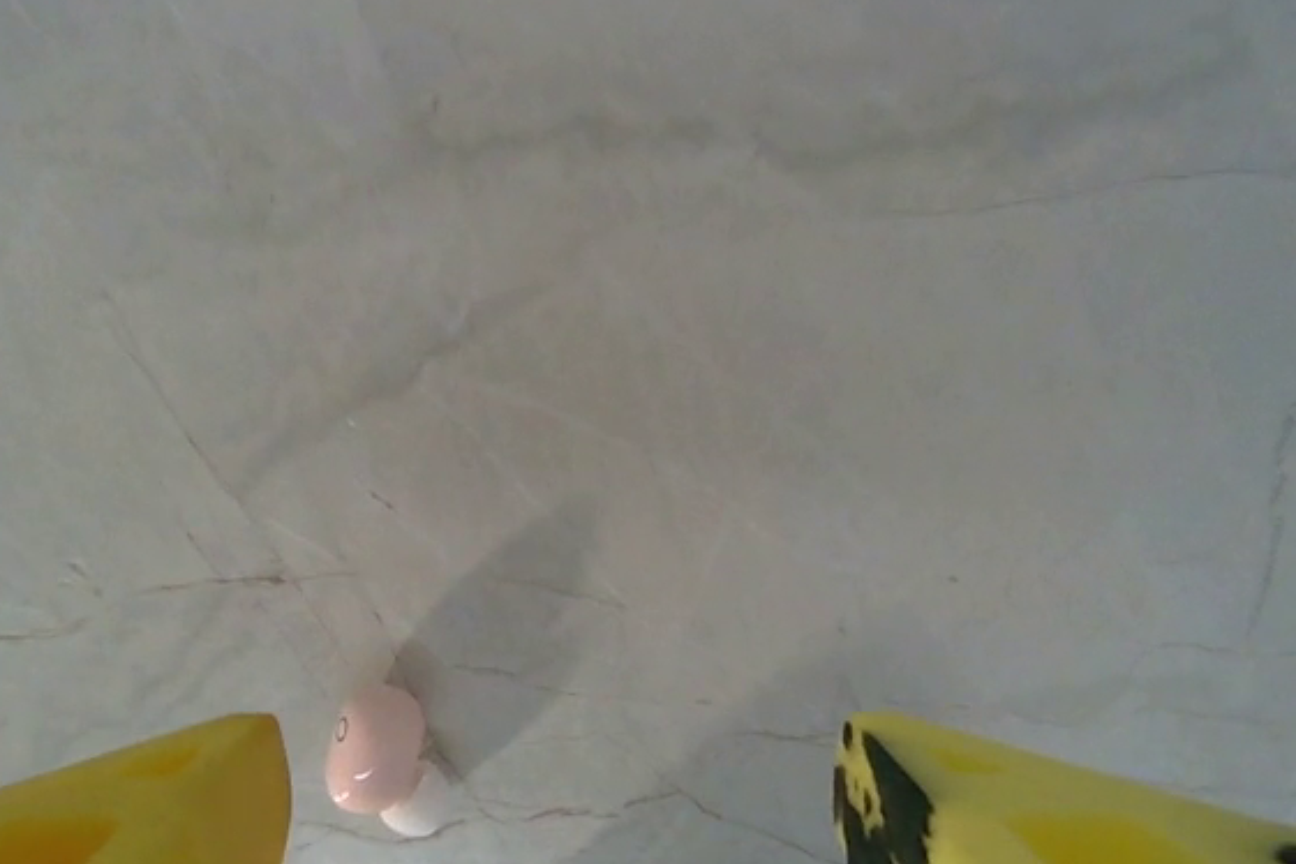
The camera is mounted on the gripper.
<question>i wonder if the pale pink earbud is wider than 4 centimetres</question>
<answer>no</answer>
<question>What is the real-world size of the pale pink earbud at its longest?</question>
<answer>around 2.5 centimetres</answer>
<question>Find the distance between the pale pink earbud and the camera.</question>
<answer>around 15.6 centimetres</answer>
